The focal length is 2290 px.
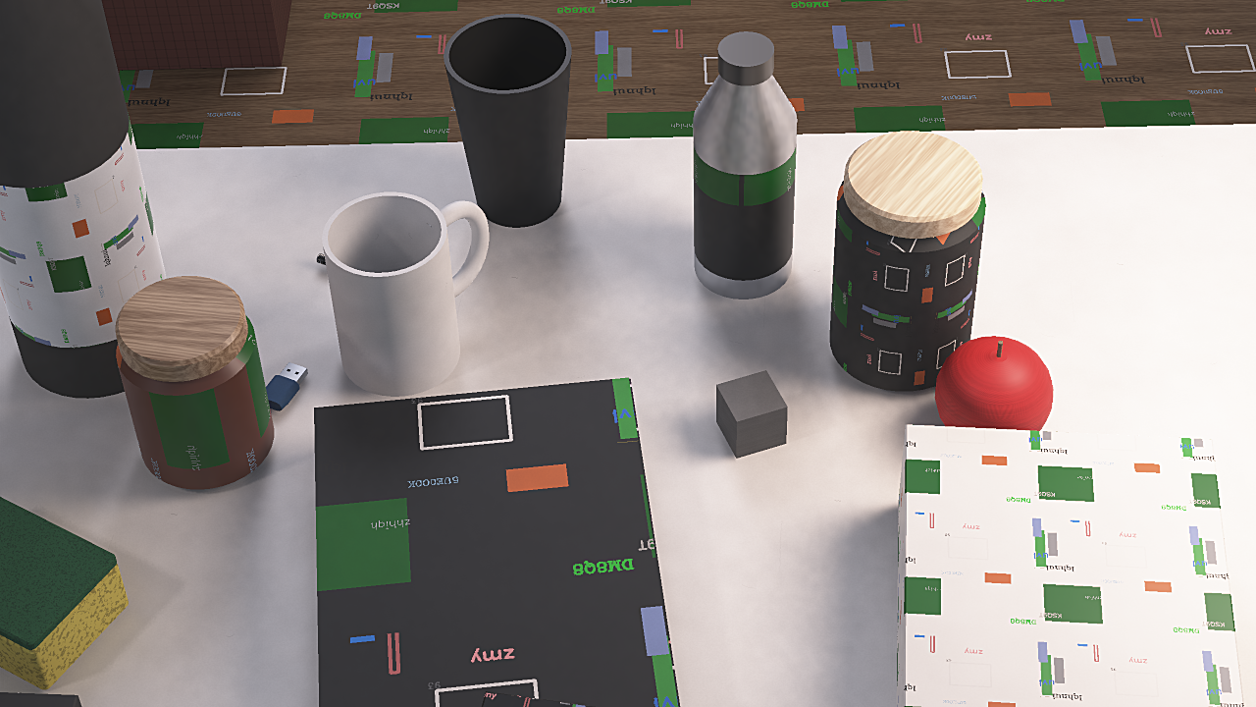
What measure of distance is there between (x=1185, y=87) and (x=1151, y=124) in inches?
2.94

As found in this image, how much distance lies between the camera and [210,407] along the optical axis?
1.172 metres

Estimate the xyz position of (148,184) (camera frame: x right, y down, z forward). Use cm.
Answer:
(-29.1, -10.3, 139.4)

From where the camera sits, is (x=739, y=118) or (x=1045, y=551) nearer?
(x=1045, y=551)

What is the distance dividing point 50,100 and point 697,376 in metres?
0.378

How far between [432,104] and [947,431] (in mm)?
1400

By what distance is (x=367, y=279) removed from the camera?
1.202 metres

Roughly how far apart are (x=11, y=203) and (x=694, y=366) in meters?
0.376

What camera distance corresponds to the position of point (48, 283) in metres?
1.207

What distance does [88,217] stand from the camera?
3.881 feet

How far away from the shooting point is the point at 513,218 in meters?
1.352

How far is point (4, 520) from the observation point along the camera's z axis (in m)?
1.157

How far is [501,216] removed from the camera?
1353 millimetres

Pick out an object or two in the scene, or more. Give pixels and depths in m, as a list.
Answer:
- bottle [744, 174]: 1.244 m
- jar [905, 258]: 1.179 m

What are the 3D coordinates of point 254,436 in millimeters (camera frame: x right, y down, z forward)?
(-197, 44, 1209)

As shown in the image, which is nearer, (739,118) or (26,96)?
(26,96)

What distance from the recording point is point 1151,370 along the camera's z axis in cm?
126.4

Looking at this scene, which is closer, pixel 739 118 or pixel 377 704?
pixel 377 704
